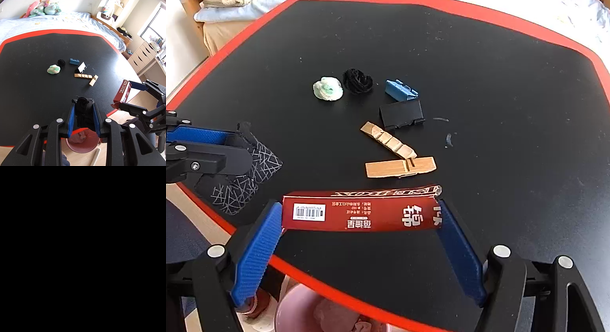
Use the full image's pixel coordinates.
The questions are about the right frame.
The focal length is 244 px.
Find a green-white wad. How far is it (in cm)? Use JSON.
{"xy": [328, 88], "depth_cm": 25.6}
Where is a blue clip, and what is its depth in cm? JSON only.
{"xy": [399, 90], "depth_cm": 24.7}
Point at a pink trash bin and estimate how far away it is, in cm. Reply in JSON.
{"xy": [333, 331], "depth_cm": 45.6}
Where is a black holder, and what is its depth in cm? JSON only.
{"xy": [401, 115], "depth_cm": 22.9}
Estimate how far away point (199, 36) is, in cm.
89.6
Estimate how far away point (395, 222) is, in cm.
10.6
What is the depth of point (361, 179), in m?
0.206
